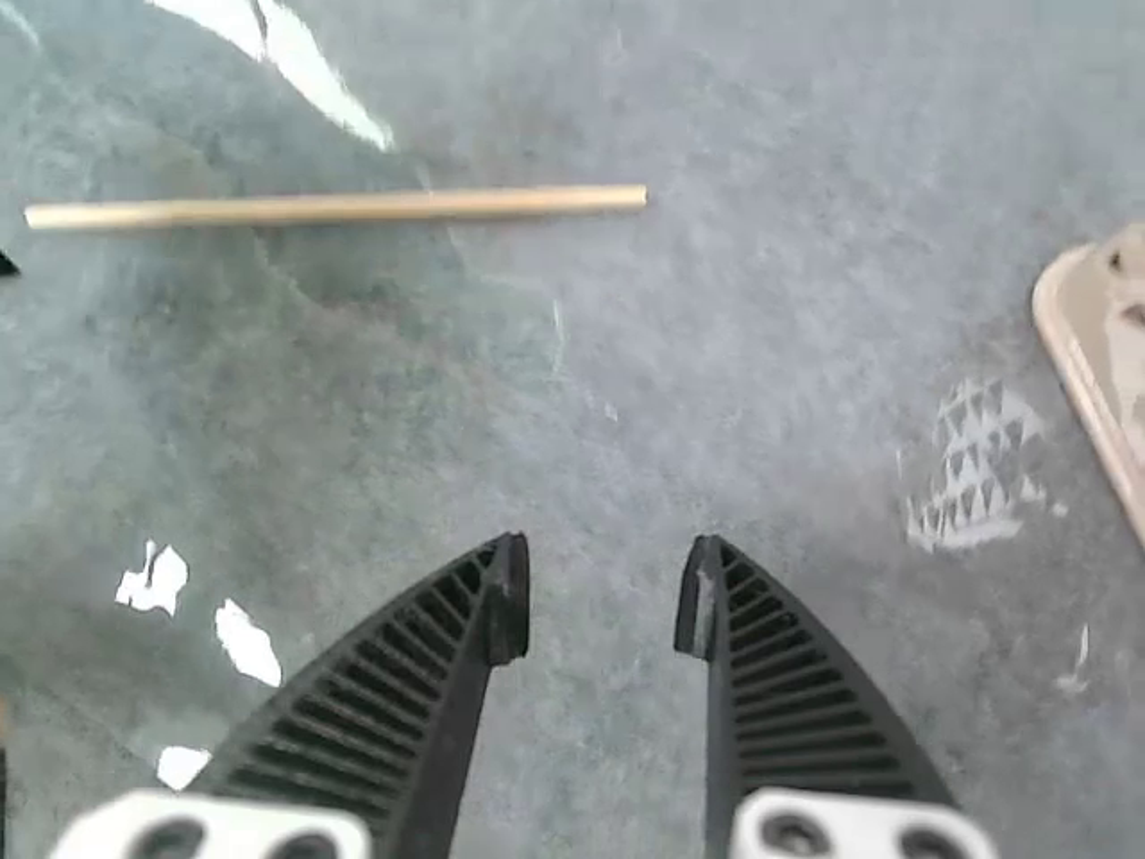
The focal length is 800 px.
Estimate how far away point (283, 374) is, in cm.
24.8
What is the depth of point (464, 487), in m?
0.241
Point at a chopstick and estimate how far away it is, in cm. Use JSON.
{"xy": [342, 210], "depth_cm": 26.0}
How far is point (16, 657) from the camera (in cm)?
22.9
